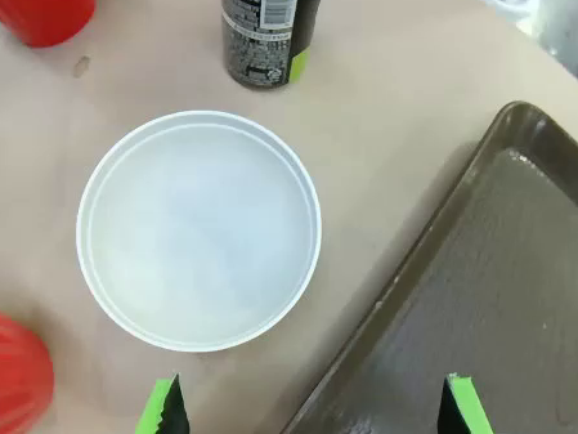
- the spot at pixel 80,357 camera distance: 0.232 metres.
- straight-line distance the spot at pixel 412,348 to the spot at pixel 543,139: 0.164 metres.
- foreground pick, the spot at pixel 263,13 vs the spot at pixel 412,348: The spot at pixel 263,13.
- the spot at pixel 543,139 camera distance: 0.276 metres.
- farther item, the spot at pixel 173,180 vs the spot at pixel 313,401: The spot at pixel 173,180.
